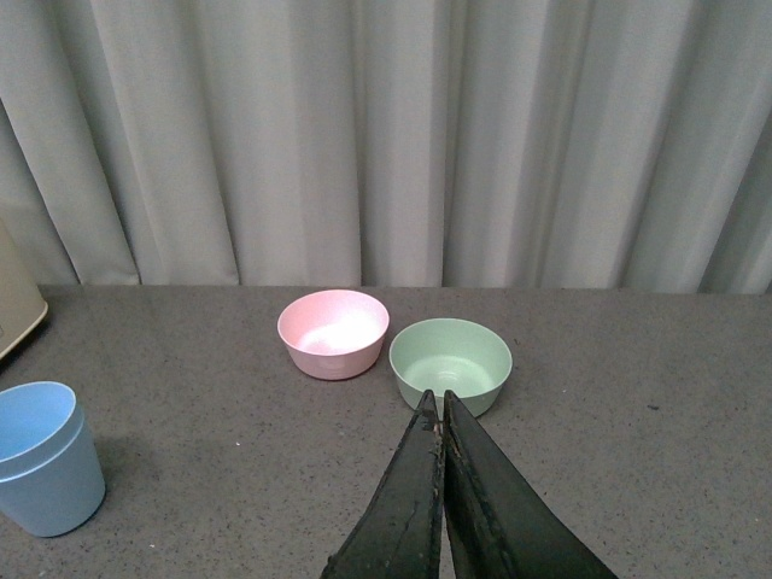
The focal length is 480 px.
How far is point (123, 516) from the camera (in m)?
0.372
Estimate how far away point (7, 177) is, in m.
0.578
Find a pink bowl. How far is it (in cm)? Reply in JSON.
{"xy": [334, 332], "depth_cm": 56.6}
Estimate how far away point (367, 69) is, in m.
0.547
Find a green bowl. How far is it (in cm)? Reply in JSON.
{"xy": [451, 361], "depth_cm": 51.8}
